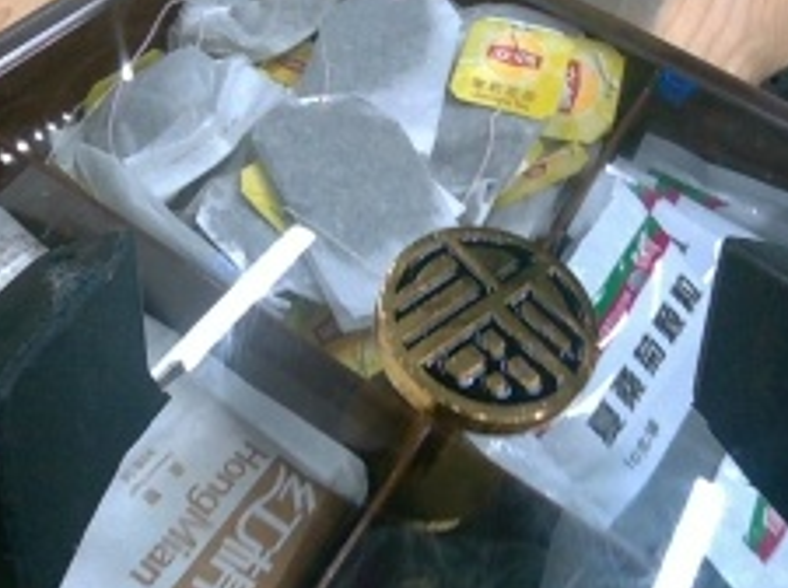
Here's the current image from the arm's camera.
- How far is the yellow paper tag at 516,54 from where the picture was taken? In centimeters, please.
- 20.3 cm
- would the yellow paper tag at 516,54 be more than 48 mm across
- No
